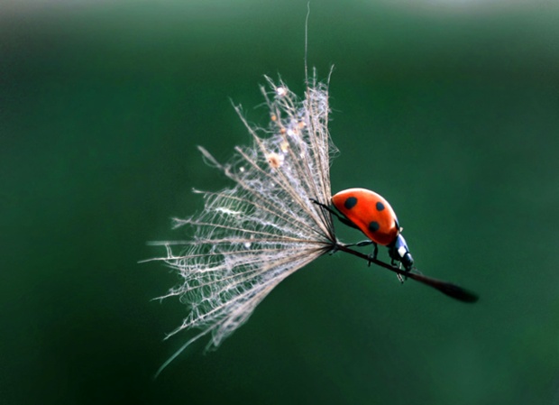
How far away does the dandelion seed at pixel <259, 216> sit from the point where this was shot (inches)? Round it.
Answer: About 2 in.
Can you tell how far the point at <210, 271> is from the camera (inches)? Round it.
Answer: Close to 2 in.
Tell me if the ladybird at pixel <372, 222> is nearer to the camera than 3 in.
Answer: Yes
